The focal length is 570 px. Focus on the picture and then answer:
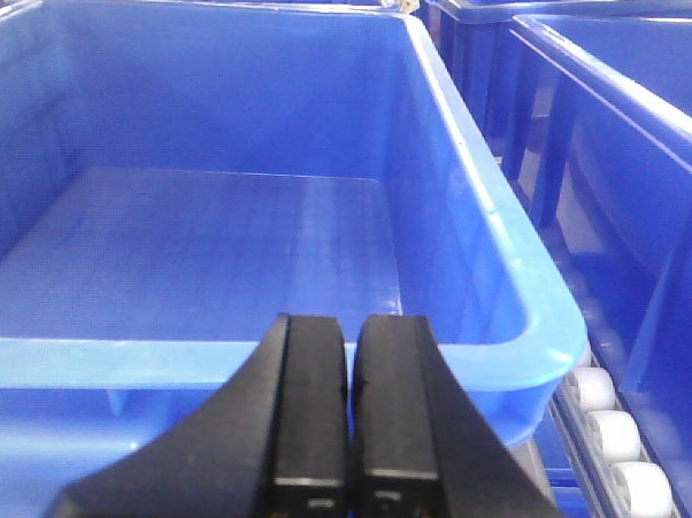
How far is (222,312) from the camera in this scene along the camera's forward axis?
1.279 ft

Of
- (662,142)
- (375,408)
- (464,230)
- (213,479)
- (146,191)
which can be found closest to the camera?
(213,479)

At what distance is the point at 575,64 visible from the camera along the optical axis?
390 mm

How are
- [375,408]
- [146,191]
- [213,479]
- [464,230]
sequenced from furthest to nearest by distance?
[146,191], [464,230], [375,408], [213,479]

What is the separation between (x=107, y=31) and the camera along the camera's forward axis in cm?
46.3

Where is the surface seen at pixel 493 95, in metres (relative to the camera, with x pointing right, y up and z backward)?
(0.145, 0.161, -0.555)

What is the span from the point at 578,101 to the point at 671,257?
0.144 metres

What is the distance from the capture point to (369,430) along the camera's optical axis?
0.082 meters

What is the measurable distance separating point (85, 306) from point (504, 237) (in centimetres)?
29.7

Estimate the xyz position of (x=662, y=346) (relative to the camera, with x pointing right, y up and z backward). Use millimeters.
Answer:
(176, -48, -326)

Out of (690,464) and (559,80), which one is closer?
(690,464)

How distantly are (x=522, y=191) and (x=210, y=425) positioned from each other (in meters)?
0.461

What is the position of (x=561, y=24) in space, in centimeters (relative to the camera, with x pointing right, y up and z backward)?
(19.6, 21.4, -51.5)

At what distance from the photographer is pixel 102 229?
0.458m

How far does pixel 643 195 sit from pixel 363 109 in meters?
0.256

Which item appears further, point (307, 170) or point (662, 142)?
point (307, 170)

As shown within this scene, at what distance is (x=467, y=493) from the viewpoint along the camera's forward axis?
69mm

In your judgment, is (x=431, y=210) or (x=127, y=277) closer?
(x=431, y=210)

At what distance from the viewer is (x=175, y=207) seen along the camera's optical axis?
49.0cm

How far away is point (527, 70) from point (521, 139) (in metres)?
0.058

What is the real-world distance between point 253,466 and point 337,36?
17.92 inches

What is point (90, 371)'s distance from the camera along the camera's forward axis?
141mm

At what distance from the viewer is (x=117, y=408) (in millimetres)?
148
